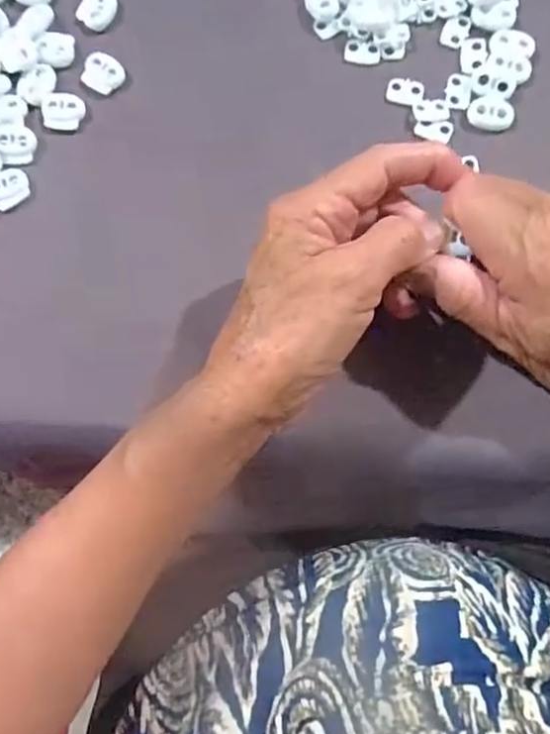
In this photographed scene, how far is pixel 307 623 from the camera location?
0.295m

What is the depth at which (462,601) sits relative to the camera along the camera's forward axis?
11.33 inches

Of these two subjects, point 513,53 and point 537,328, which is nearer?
point 537,328

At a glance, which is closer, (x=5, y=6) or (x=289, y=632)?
(x=289, y=632)

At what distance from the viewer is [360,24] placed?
1.042 feet

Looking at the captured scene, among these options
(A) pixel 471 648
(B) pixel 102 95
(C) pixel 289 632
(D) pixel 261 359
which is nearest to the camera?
(D) pixel 261 359

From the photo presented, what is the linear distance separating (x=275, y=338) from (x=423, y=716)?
16.0cm

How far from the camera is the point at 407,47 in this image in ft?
1.054

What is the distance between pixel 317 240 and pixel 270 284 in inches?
1.03

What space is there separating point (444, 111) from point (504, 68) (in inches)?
1.43

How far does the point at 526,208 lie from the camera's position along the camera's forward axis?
0.236 m

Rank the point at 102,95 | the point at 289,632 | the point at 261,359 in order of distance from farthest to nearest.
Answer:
the point at 102,95
the point at 289,632
the point at 261,359

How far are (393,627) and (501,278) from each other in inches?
6.20

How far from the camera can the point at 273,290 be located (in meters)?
0.225

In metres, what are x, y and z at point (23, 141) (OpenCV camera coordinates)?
(-0.131, -0.117, 0.321)

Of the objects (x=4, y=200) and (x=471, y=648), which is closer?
(x=471, y=648)

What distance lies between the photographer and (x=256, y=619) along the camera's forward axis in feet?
1.041

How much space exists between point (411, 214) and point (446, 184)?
1.9cm

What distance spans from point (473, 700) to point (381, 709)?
0.037 meters

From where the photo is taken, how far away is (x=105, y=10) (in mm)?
331

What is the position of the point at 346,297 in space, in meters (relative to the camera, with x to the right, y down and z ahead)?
(0.026, -0.025, 0.220)

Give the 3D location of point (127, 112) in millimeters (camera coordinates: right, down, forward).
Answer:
(-79, -137, 331)

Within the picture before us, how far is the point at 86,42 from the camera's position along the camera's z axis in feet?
1.088
